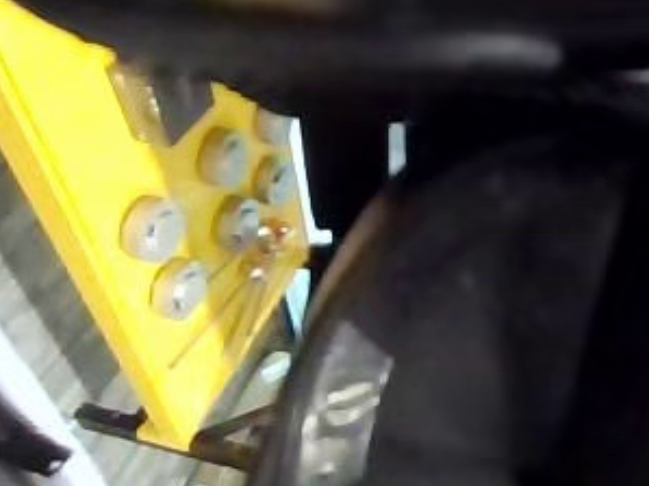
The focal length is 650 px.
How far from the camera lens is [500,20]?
0.162ft

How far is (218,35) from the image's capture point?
0.059 m

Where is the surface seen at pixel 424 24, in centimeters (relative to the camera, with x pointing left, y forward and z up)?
(-0.8, 5.2, 1.7)

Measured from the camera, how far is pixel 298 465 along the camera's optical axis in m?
0.084

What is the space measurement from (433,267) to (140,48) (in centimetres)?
3.8

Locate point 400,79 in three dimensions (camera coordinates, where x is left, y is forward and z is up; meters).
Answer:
(-0.007, 0.059, 0.015)

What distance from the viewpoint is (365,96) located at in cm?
7.6

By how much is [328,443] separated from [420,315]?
0.066 ft

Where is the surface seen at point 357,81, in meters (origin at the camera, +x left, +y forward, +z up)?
(-0.003, 0.060, 0.015)

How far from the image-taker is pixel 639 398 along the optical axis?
5.5 cm

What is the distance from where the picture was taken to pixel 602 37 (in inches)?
1.92

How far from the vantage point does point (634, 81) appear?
0.055 metres

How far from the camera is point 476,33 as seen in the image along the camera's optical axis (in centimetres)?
5.1

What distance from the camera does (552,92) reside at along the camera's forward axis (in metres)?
0.061
